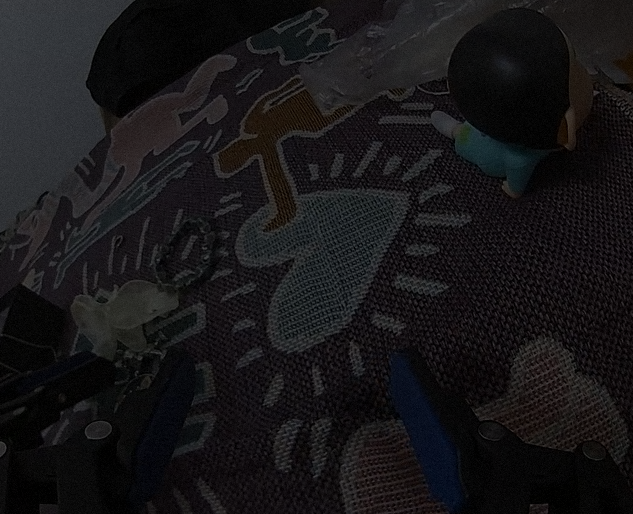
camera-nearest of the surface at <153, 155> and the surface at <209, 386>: surface at <209, 386>
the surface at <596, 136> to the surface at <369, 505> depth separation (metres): 0.04
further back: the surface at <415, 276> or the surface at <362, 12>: surface at <362, 12>
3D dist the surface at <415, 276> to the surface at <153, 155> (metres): 0.36
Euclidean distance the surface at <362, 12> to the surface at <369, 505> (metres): 0.45
